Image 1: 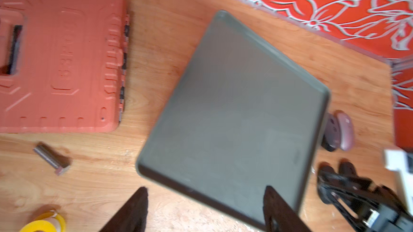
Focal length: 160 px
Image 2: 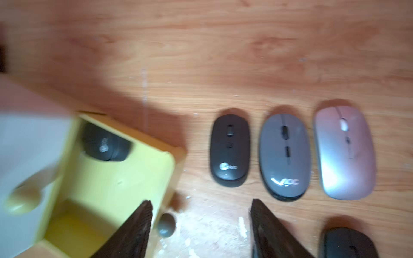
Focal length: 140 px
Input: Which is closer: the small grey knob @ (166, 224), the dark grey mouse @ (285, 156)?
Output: The dark grey mouse.
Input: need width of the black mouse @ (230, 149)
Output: About 5.6 cm.
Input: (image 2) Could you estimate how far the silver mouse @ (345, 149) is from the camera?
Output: About 17.4 cm.
